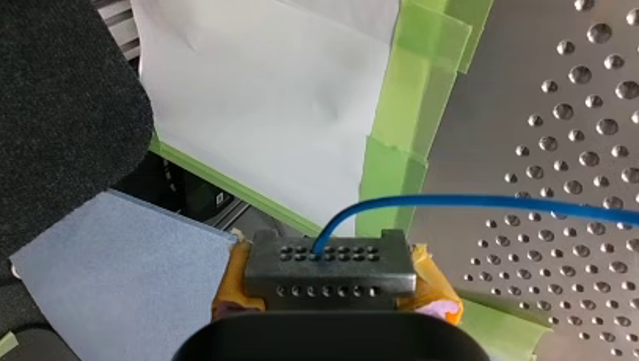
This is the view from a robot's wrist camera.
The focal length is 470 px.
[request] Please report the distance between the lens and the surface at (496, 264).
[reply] Somewhere near 0.315 m.
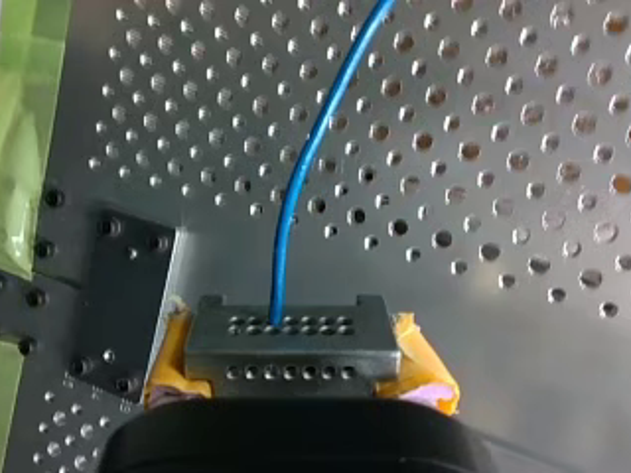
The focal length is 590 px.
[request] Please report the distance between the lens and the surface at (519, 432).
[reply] Somewhere near 0.259 m.
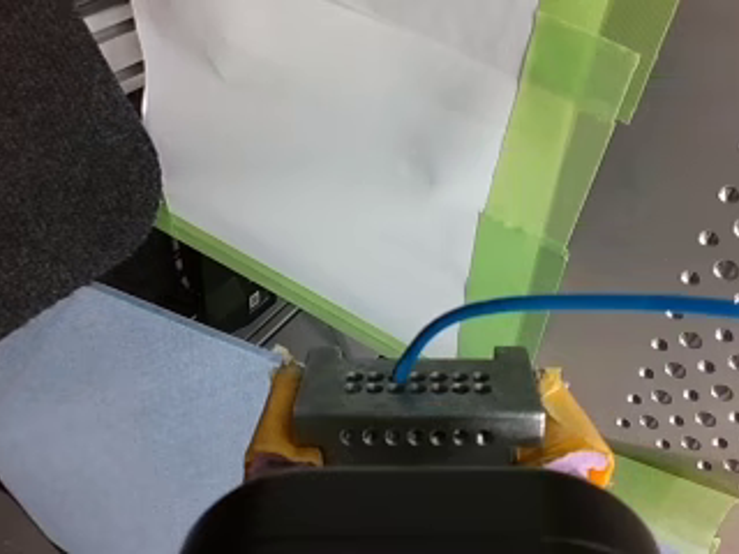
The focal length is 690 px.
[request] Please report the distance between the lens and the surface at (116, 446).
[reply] Somewhere near 0.593 m.
